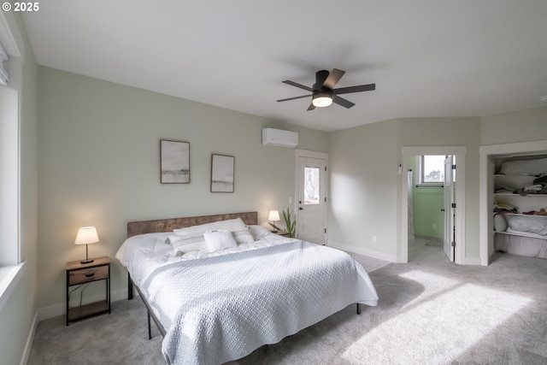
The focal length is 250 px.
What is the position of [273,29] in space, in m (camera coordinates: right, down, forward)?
(0.00, -1.24, 2.00)

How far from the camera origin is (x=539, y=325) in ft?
8.10

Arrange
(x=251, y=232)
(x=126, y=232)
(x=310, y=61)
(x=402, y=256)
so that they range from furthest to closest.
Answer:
(x=402, y=256) > (x=251, y=232) > (x=126, y=232) > (x=310, y=61)

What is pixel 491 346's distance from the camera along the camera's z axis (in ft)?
7.09

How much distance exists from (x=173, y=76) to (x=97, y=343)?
111 inches

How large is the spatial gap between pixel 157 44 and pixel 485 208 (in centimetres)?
538

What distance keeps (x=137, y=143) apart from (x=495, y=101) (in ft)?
16.7

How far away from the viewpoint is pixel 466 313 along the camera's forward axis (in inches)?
106

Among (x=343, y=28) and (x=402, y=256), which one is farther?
(x=402, y=256)

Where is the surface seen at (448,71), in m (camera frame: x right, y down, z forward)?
(1.90, -1.21, 2.68)

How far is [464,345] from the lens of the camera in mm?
2168

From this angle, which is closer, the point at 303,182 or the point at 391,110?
the point at 391,110

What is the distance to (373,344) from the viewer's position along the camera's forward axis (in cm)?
217

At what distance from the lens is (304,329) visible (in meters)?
2.42

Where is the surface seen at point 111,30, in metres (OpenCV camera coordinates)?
(-1.34, -1.26, 2.04)

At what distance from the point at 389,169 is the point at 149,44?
4.21 metres

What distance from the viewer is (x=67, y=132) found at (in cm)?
279

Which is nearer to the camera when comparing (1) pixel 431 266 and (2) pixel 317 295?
(2) pixel 317 295

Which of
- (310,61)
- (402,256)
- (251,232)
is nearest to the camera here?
(310,61)

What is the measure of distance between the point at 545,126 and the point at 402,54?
129 inches

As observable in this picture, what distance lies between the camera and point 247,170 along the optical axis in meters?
4.34

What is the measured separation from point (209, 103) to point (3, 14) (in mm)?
2465

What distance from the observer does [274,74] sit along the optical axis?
9.21 ft
